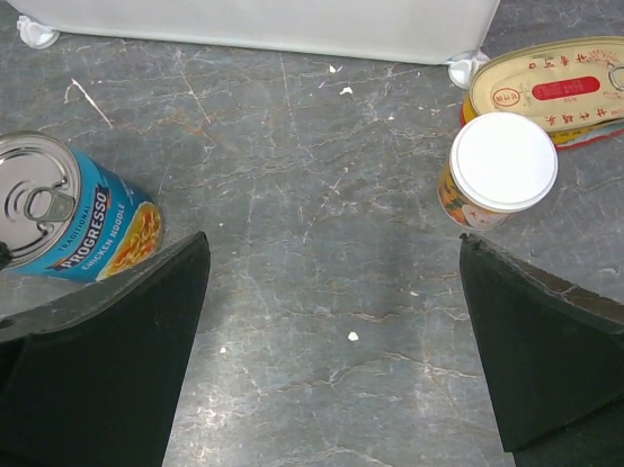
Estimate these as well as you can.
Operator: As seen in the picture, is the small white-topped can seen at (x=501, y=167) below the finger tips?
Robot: Nope.
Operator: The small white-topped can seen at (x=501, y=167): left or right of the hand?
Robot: Looks like right.
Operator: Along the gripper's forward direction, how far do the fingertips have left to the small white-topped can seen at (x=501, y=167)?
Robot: Approx. 0.108 m.
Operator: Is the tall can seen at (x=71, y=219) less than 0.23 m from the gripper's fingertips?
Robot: Yep.
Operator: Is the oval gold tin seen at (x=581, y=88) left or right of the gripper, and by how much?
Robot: 0.184 m right or so.
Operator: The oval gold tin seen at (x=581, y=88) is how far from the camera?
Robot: Its depth is about 0.324 m.
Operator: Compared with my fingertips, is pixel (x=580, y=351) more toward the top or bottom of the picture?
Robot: Pixel (x=580, y=351) is closer to the bottom edge than the fingertips.
